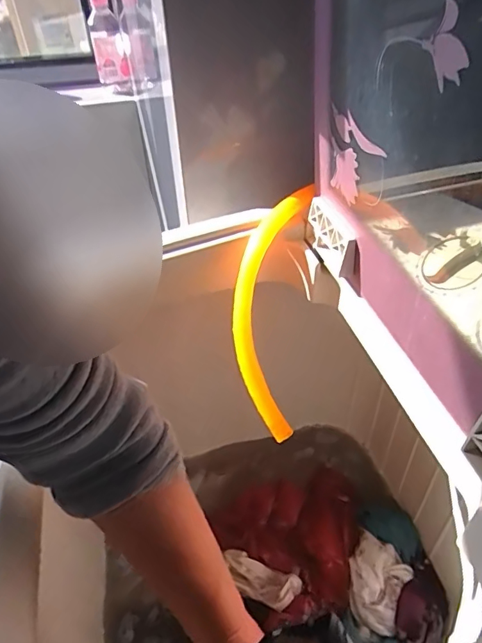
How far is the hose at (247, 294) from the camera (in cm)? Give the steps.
Opposite edges: (303, 187), (279, 442)
Actual size ≈ 29.3 cm
Size in pixels = √((303 − 279)² + (442 − 187)²) = 256 px
Focal length ≈ 480 px
Distance from the camera = focal length × actual size ÷ size in pixels = 480 × 29.3 ÷ 256 = 54.9 cm
